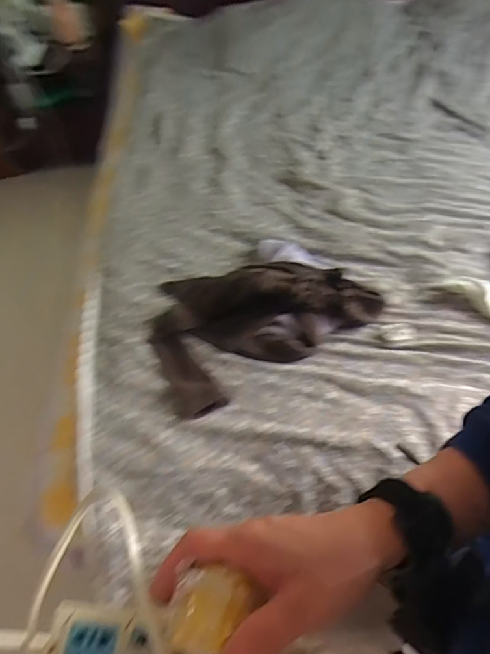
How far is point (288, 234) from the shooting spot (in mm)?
1159

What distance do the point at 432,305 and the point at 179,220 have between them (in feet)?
2.281

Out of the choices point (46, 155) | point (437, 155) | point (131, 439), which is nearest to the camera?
point (131, 439)

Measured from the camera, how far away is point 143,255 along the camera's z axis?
1.119 meters

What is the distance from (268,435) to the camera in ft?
2.680

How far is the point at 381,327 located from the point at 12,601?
171.6cm

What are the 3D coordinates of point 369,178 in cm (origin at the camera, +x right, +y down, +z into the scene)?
(37.0, -44.1, 130.0)

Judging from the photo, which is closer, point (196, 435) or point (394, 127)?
point (196, 435)

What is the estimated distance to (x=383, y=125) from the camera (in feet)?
4.695

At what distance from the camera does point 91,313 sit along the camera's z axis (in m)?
1.014

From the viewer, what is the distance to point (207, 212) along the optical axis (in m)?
1.198

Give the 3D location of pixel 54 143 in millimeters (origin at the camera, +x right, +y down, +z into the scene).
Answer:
(-918, -886, 2114)

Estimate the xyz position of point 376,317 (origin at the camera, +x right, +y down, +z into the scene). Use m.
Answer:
(0.298, -0.021, 0.992)

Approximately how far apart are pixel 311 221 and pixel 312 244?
0.276 ft

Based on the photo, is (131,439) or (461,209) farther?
(461,209)

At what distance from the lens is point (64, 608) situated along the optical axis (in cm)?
32.3

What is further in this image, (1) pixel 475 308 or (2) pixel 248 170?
(2) pixel 248 170

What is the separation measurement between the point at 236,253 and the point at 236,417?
482mm

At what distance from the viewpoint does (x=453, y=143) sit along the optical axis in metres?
1.318

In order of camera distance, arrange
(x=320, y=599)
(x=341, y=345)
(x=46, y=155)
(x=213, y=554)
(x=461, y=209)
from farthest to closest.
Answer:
(x=46, y=155) → (x=461, y=209) → (x=341, y=345) → (x=213, y=554) → (x=320, y=599)

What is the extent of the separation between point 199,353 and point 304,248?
0.412 meters

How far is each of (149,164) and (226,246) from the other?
1.406 ft

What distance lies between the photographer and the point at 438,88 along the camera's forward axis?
4.894ft
